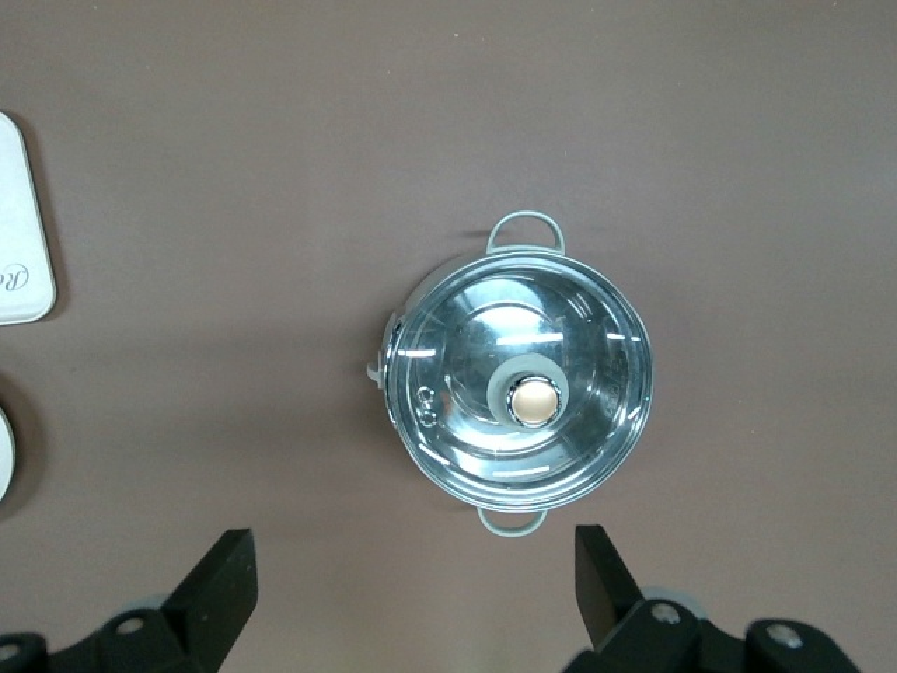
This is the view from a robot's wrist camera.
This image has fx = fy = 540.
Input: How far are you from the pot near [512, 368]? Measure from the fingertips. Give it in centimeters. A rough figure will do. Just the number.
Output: 30
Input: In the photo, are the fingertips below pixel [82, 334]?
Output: yes
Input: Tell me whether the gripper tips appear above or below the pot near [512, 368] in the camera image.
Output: below
